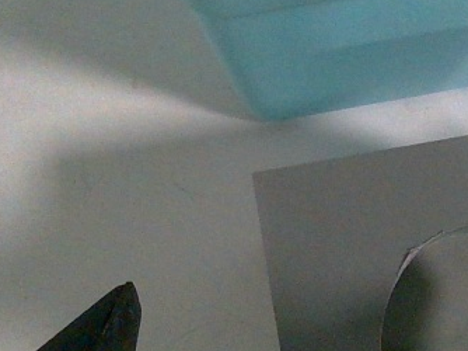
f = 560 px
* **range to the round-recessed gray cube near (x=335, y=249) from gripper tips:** 0.5 in
